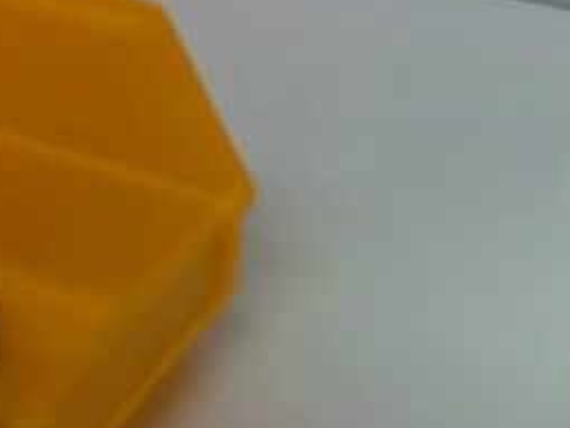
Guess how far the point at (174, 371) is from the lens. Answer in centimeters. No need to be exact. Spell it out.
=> forty-seven centimetres
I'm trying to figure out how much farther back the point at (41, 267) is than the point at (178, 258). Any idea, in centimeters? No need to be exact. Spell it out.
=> eight centimetres
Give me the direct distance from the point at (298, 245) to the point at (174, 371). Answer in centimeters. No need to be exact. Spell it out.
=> nine centimetres
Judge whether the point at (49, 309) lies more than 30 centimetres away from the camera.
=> yep
